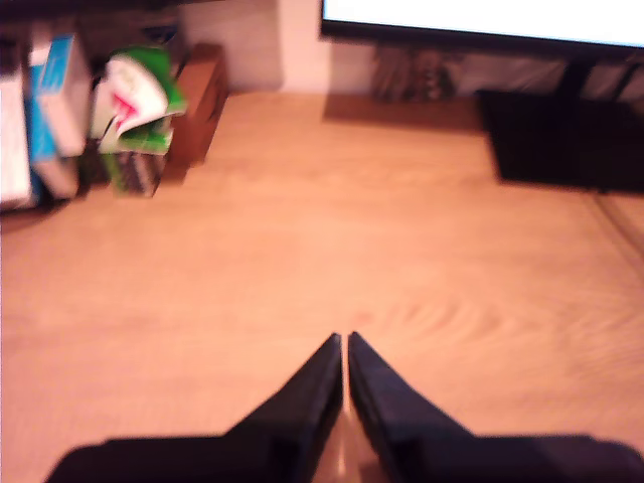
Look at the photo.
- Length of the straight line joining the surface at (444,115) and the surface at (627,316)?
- 298 mm.
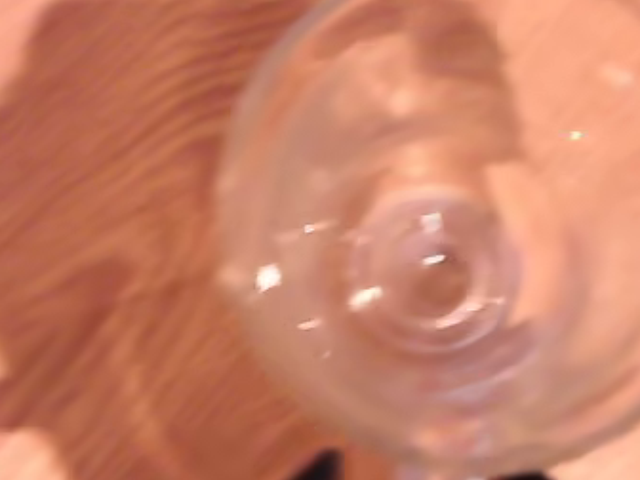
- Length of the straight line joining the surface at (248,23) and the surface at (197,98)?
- 23 mm.
